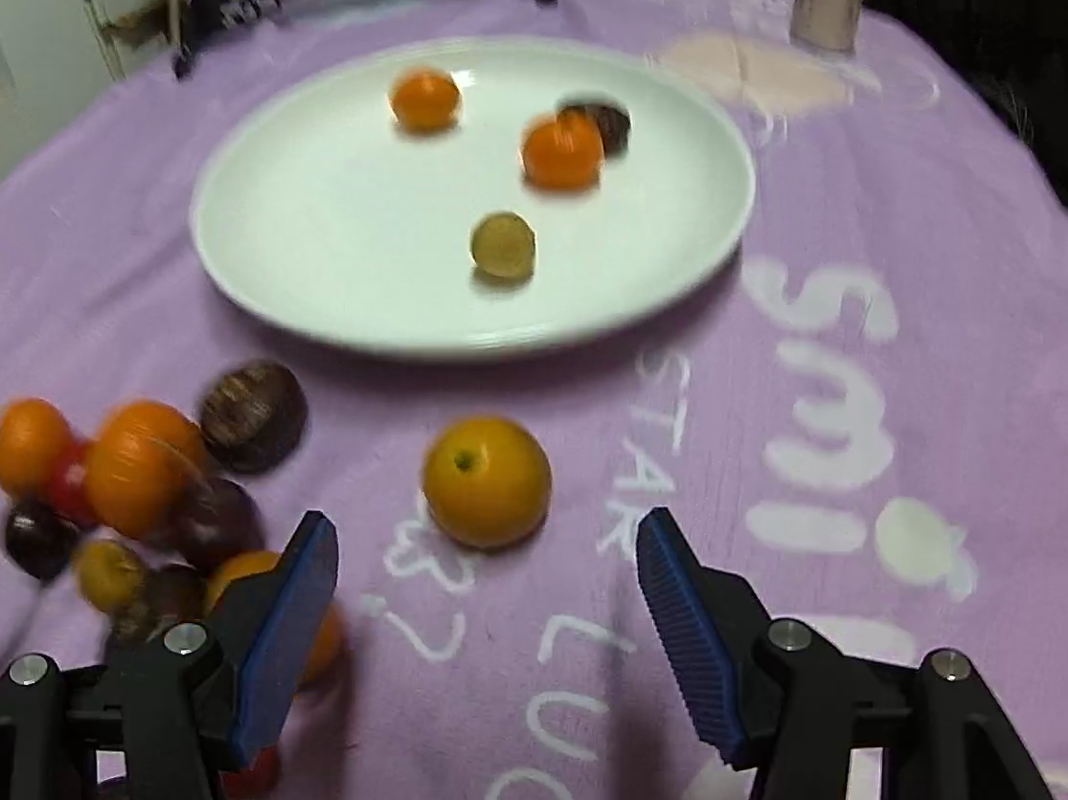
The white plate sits 0.243 metres from the camera.
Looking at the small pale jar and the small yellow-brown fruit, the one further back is the small pale jar.
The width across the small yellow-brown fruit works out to 0.025 metres.
